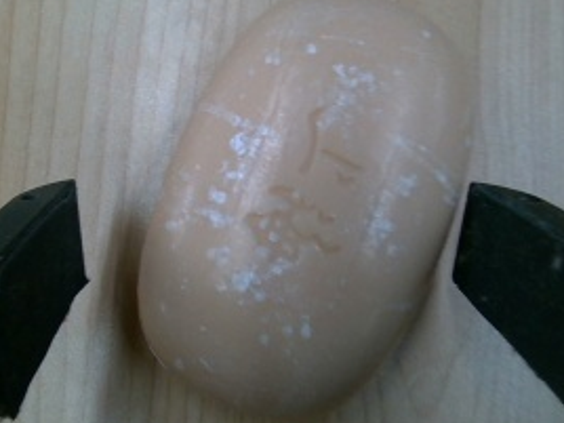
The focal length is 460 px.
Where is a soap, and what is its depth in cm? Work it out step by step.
Location: (295, 234)
Edge pixels: (173, 156), (441, 248)
Apparent span = √((441 - 173)² + (248 - 156)²) = 283 px
Actual span ≈ 5.6 cm
Depth = focal length · actual span / apparent span = 460 · 5.6 / 283 = 9.1 cm
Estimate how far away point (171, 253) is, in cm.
8.9
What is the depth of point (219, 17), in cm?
12.1
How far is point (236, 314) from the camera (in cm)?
8.5
